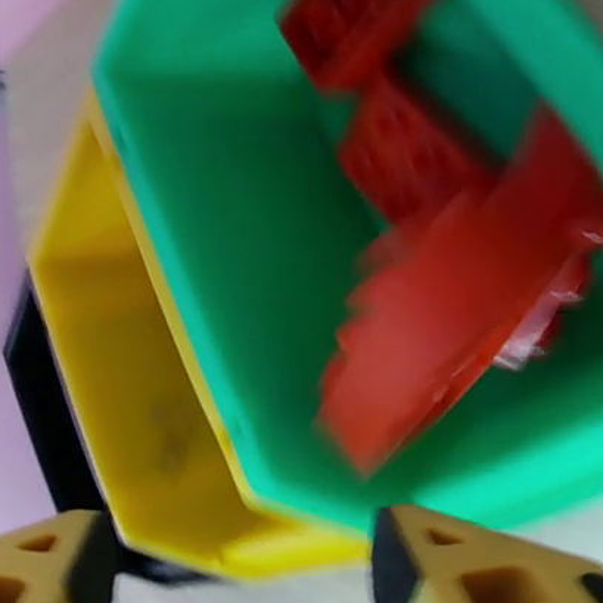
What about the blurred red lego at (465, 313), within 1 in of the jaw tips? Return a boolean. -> False
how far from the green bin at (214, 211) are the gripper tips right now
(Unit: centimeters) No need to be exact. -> Close to 10 cm.
